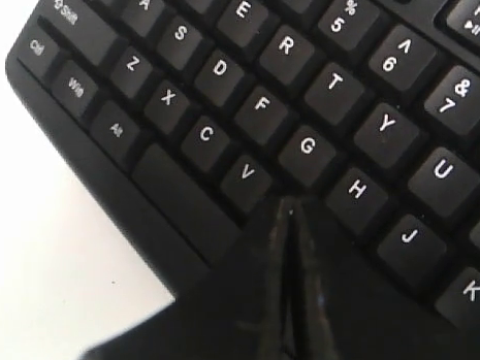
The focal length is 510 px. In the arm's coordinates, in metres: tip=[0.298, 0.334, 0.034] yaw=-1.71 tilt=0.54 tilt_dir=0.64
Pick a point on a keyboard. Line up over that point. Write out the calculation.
Keyboard: at (226, 50)
Going straight down, the gripper lands at: (326, 237)
Error right in the picture ~ -0.036 m
Error up in the picture ~ 0.056 m
Picture right, in the arm's axes = (cos(yaw), sin(yaw)) = (cos(-1.71), sin(-1.71)) = (-0.139, -0.990)
Picture up, in the arm's axes = (-sin(yaw), cos(yaw)) = (0.990, -0.139)
Move = error right * picture right + error up * picture up = -0.036 * (-0.139, -0.990) + 0.056 * (0.990, -0.139) = (0.060, 0.028) m
New position = tip + move = (0.298, 0.334) + (0.060, 0.028) = (0.358, 0.362) m
Length of the move = sqrt(0.060**2 + 0.028**2) = 0.066 m
Already lined up (within 0.02 m)? 0.066 >= 0.02, so no
